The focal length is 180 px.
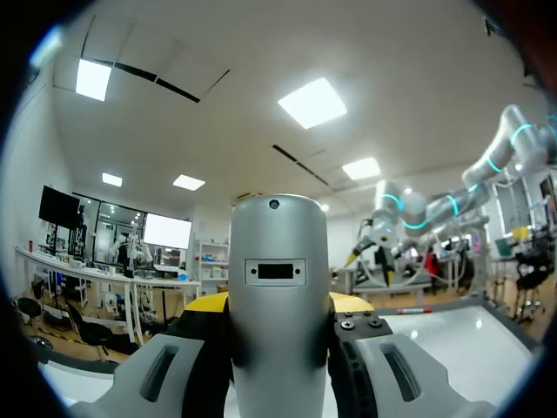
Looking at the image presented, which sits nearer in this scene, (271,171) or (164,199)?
(271,171)

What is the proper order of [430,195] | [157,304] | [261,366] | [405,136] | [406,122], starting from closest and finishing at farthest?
[261,366], [406,122], [405,136], [157,304], [430,195]

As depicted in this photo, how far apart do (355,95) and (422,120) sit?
1132 millimetres

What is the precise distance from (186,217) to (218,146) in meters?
3.258

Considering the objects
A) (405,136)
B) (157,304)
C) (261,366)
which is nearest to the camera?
(261,366)

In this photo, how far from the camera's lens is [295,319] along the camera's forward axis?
0.068 metres

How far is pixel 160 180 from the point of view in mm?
3348

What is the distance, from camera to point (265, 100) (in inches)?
70.66

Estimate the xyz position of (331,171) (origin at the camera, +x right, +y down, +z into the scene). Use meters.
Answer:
(0.924, -0.839, 3.391)

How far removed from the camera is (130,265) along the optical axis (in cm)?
192.1

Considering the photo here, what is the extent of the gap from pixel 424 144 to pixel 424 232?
9.228 feet

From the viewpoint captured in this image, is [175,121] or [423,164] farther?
[423,164]

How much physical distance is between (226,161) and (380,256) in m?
2.976

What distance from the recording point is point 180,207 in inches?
198.64

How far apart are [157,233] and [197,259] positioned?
275.5 cm

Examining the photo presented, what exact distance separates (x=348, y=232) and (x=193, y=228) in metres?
4.369

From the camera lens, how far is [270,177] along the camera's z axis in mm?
3613

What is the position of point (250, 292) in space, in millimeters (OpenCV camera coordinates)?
(-14, 32, 72)

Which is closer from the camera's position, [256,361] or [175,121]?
[256,361]

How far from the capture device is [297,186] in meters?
4.033

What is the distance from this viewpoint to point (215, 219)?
5099mm

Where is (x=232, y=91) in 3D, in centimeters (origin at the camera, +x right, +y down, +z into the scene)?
(-54.4, -134.5, 162.3)

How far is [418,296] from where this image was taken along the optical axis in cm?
107.8
